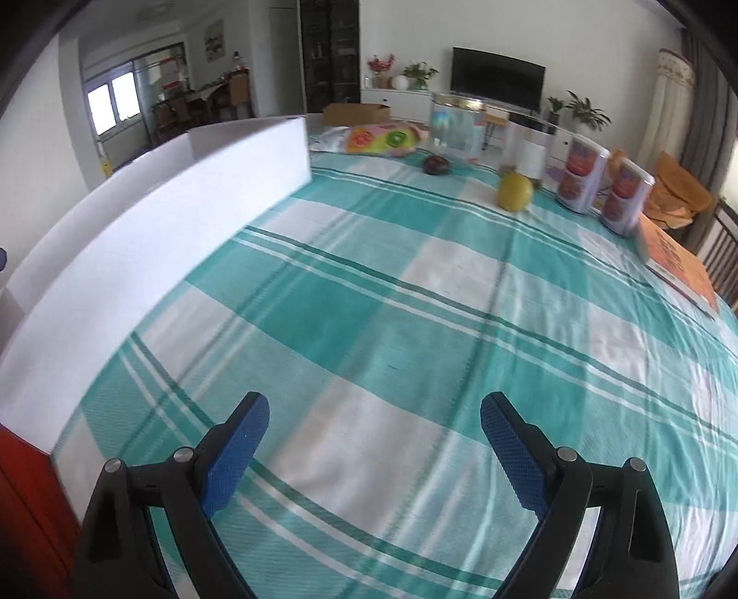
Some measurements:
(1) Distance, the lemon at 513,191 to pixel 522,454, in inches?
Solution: Looks like 12.6 inches.
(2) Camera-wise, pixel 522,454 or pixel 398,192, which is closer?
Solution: Pixel 522,454, by the look of it.
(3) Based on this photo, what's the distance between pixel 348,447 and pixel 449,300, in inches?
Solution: My estimate is 5.1 inches.
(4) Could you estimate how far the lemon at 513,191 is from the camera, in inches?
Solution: The lemon at 513,191 sits about 11.5 inches away.
